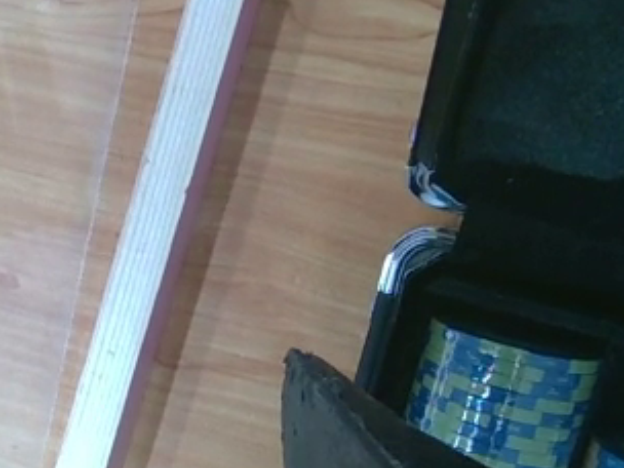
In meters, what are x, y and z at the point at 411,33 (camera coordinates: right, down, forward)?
(0.026, -0.055, 0.258)

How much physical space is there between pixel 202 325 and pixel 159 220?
0.04 m

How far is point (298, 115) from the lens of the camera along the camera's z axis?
0.862ft

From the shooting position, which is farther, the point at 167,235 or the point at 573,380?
the point at 167,235

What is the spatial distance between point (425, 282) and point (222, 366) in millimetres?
75

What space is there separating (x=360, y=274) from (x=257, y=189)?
1.52 inches

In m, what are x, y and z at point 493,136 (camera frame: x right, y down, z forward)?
(0.038, -0.021, 0.204)

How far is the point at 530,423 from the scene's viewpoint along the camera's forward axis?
0.21 meters

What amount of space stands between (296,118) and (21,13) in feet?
0.31

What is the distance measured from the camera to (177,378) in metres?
0.27

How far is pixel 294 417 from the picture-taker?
13.1 cm

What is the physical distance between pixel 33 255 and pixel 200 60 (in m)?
0.08

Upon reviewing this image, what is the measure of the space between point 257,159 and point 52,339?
8.7 cm

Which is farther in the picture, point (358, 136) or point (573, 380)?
point (358, 136)

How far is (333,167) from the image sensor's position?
0.26m

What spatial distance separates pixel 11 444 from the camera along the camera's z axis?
0.28 m

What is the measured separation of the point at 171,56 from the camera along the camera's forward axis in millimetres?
261

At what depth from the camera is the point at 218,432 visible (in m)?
0.27

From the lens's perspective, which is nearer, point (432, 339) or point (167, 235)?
point (432, 339)

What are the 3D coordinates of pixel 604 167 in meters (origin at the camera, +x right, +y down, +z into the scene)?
(0.061, -0.014, 0.209)

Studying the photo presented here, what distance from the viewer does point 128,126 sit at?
0.27 meters
